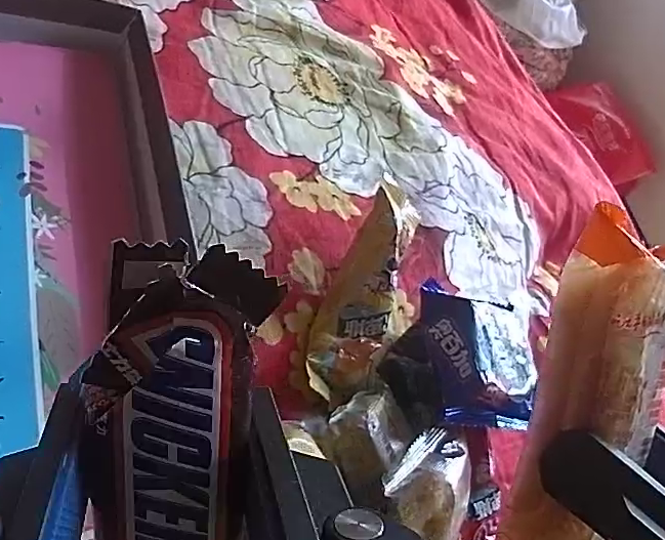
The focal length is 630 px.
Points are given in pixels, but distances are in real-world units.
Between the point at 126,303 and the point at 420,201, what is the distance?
0.967 feet

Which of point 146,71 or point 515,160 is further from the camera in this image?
point 515,160

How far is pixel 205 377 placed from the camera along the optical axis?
0.318 ft

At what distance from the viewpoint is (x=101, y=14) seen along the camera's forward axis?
0.30 metres

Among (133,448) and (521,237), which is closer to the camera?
(133,448)

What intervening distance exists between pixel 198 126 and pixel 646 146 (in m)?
1.62

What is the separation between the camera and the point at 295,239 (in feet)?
1.03

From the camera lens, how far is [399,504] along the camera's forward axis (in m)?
0.24

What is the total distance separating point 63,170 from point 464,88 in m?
0.37

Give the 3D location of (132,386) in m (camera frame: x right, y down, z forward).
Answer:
(-0.031, 0.019, 0.094)

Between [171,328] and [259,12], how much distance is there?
0.36m

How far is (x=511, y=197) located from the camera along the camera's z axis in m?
0.45

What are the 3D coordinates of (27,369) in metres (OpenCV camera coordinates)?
(-0.109, 0.038, 0.209)

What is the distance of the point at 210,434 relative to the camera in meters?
0.10

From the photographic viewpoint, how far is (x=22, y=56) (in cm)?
27.6

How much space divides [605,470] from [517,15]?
142.4 cm

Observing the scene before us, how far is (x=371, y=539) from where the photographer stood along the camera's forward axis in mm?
79

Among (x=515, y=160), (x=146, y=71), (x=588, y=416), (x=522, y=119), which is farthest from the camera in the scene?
(x=522, y=119)

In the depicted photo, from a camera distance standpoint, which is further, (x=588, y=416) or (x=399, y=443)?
(x=399, y=443)

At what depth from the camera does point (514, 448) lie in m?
0.33

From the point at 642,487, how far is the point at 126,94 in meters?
0.28

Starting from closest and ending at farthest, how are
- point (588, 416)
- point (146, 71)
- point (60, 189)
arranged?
point (588, 416) → point (60, 189) → point (146, 71)

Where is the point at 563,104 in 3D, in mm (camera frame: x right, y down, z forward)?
(640, -426, 1591)
